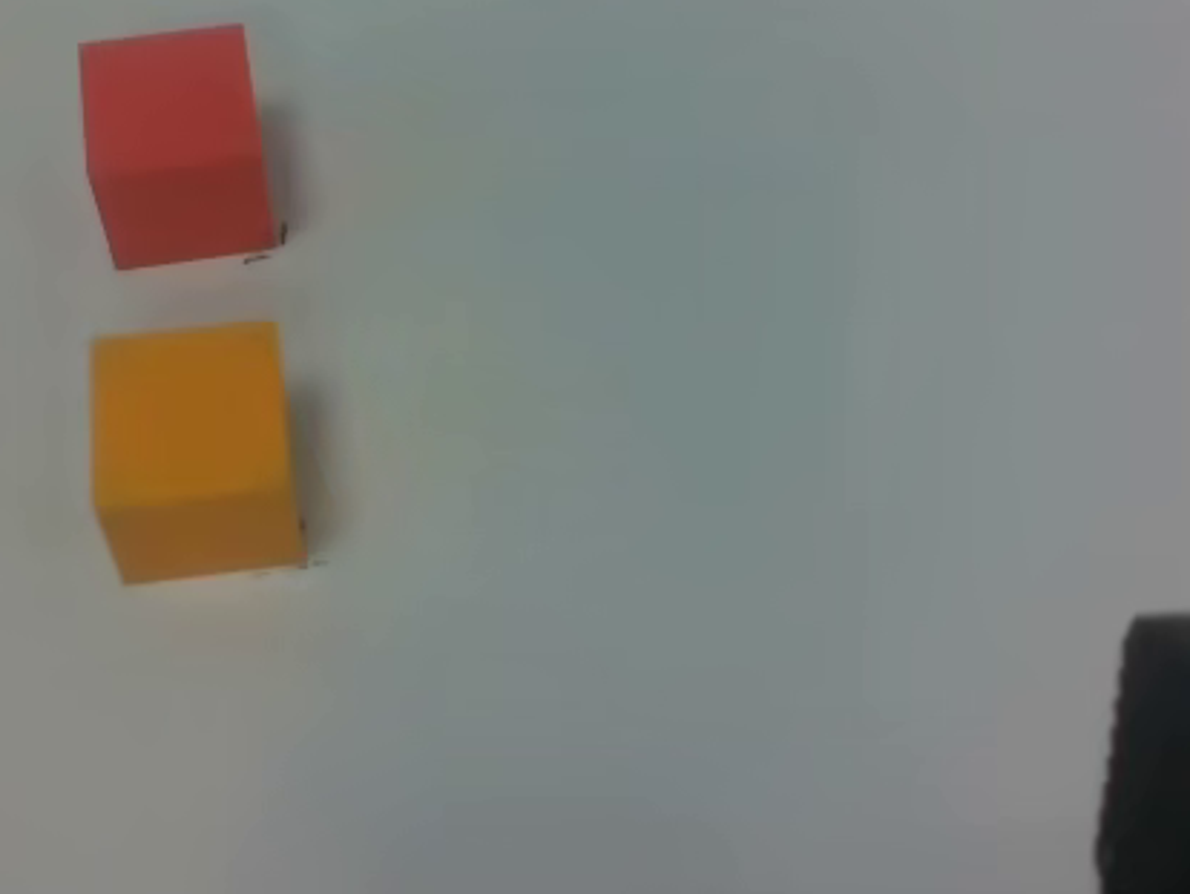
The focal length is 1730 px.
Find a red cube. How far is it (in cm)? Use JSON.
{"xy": [168, 102], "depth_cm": 40.3}
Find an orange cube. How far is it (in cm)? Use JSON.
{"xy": [194, 447], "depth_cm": 35.4}
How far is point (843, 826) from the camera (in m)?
0.346
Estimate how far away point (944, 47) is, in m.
0.461
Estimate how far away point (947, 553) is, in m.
0.378
